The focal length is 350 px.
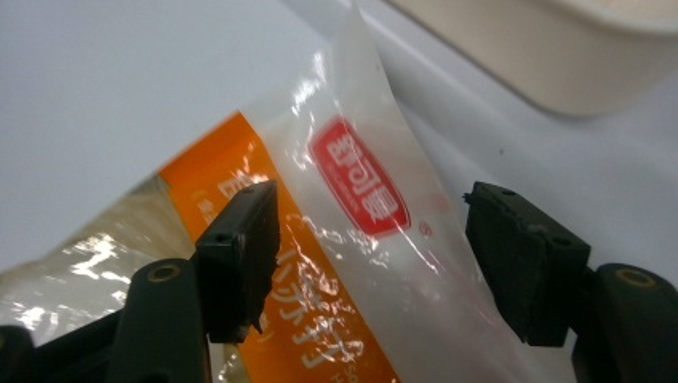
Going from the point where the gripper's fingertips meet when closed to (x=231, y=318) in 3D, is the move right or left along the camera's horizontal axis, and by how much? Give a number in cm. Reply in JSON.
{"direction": "left", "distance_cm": 3.1}

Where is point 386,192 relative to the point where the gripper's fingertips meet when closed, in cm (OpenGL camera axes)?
(0.7, 0.6, -0.3)

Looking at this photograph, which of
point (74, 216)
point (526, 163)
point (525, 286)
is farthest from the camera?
point (74, 216)

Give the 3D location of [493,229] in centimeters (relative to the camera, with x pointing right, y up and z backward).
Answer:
(3.8, -0.9, -8.5)

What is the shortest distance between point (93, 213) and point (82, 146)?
38 millimetres

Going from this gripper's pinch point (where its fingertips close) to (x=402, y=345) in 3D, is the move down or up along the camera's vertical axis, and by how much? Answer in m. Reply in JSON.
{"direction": "down", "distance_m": 0.041}

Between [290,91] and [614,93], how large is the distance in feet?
0.35

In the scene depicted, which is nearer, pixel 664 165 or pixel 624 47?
pixel 624 47

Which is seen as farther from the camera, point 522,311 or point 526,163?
point 526,163

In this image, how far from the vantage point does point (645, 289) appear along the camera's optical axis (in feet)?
0.20

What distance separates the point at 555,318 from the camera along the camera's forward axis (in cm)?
6.9

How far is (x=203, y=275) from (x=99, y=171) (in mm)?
133

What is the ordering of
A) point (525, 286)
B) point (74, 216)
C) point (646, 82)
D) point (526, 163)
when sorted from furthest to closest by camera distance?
1. point (74, 216)
2. point (526, 163)
3. point (646, 82)
4. point (525, 286)

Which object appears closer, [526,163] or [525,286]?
[525,286]

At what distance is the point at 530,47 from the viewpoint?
0.11m

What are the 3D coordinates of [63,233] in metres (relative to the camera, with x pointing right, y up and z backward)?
(-0.128, -0.020, -0.161)

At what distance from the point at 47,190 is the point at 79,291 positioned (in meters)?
0.07

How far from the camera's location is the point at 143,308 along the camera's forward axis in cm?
5.8

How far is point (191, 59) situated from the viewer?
17.2 centimetres

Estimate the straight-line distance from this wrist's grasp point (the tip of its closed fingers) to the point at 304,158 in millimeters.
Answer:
30

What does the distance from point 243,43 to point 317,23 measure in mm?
37

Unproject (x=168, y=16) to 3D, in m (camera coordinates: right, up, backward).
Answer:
(-0.091, 0.094, -0.185)

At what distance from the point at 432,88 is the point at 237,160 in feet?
0.27

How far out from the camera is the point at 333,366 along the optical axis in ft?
0.34

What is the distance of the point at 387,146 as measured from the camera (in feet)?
0.41

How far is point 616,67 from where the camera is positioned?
9.3cm

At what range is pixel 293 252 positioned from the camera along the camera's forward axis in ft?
0.35
